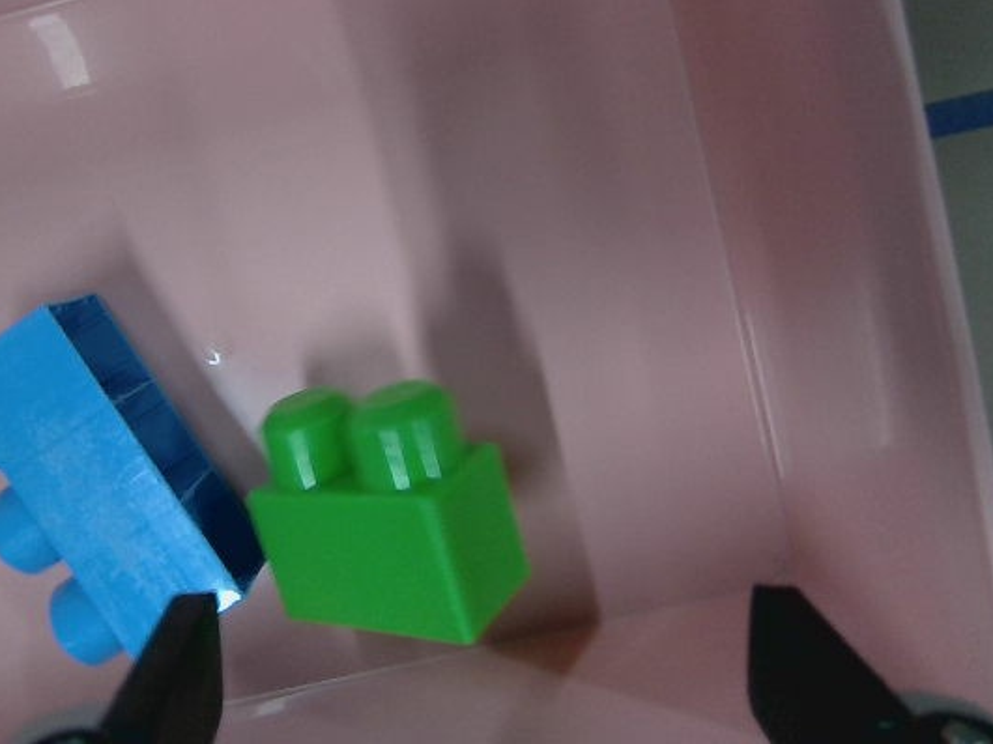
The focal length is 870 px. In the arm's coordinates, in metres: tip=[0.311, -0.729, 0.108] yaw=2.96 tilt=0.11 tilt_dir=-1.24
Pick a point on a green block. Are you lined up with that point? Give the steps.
Green block: pixel (384, 520)
Going straight down, the gripper lands at: (476, 517)
Gap right in the image ≈ -0.024 m
Gap up in the image ≈ 0.001 m
Image right, in the arm's axes = (cos(yaw), sin(yaw)) = (cos(2.96), sin(2.96)) = (-0.984, 0.181)
Image up, in the arm's axes = (-sin(yaw), cos(yaw)) = (-0.181, -0.984)
Move = gap right * image right + gap up * image up = -0.024 * (-0.984, 0.181) + 0.001 * (-0.181, -0.984) = (0.023, -0.005) m
Target = tip + move = (0.311, -0.729) + (0.023, -0.005) = (0.334, -0.734) m
Distance to move = sqrt(0.023^2 + (-0.005)^2) = 0.024 m
Lined up (within 0.02 m)? 0.024 >= 0.02, so no
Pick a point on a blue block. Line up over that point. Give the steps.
Blue block: pixel (115, 492)
Going straight down, the gripper lands at: (476, 517)
Gap right in the image ≈ -0.098 m
Gap up in the image ≈ 0.005 m
Image right, in the arm's axes = (cos(yaw), sin(yaw)) = (cos(2.96), sin(2.96)) = (-0.984, 0.181)
Image up, in the arm's axes = (-sin(yaw), cos(yaw)) = (-0.181, -0.984)
Move = gap right * image right + gap up * image up = -0.098 * (-0.984, 0.181) + 0.005 * (-0.181, -0.984) = (0.096, -0.023) m
Target = tip + move = (0.311, -0.729) + (0.096, -0.023) = (0.407, -0.752) m
Distance to move = sqrt(0.096^2 + (-0.023)^2) = 0.099 m
Lined up already (within 0.02 m)? 0.099 >= 0.02, so no
